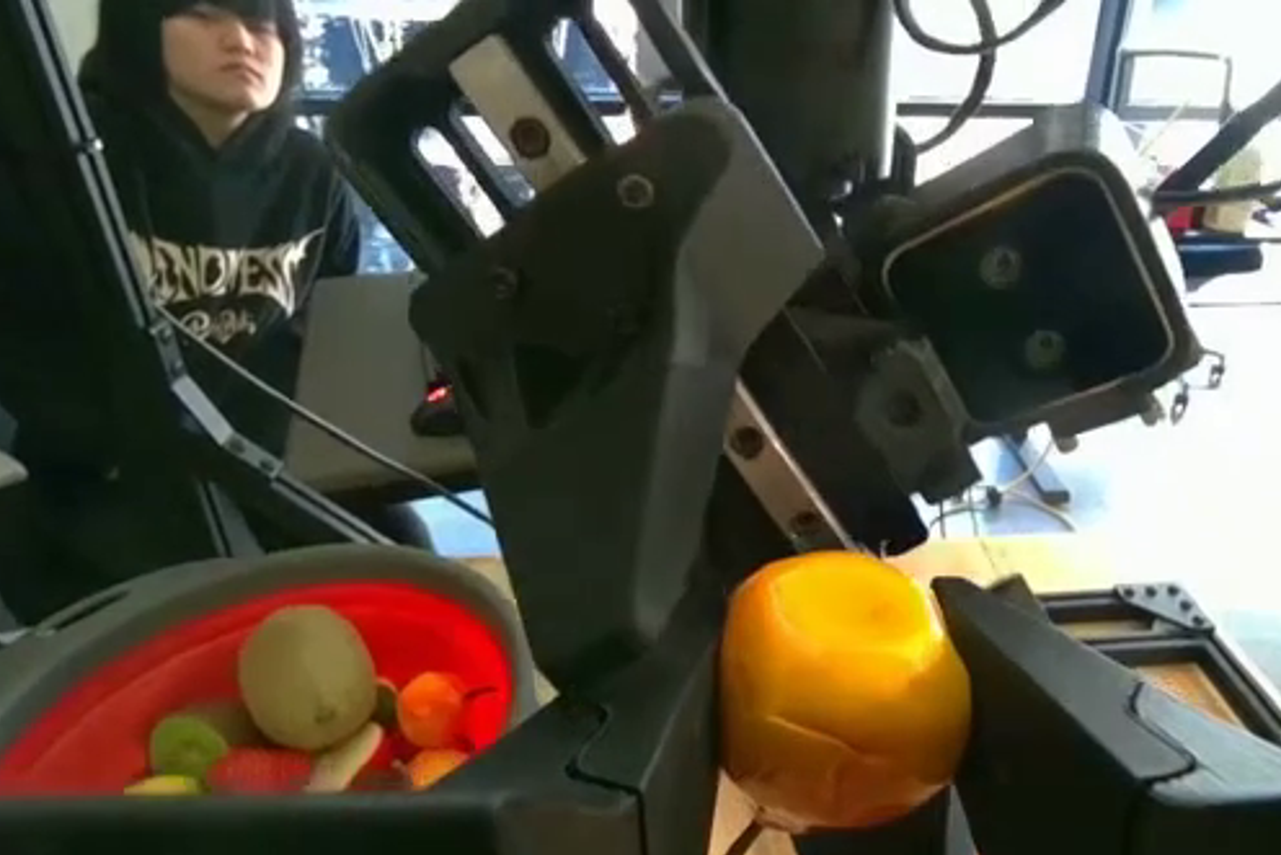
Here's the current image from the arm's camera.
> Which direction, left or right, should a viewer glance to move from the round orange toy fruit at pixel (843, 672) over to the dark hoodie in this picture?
left
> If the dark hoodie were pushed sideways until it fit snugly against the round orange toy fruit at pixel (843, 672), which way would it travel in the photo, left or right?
right
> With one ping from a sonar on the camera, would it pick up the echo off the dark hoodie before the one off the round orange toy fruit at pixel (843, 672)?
no
